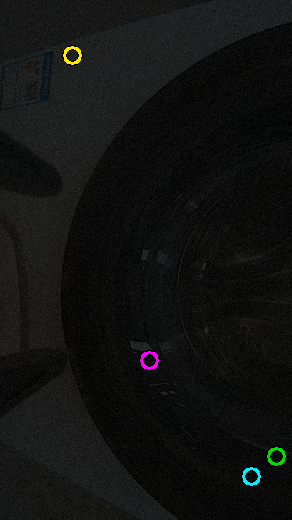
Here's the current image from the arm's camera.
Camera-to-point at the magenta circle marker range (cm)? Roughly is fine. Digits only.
41
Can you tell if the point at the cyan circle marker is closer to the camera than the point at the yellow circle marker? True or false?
true
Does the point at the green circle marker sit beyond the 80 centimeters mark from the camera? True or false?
false
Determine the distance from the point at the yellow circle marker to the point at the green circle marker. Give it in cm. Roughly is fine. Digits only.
49
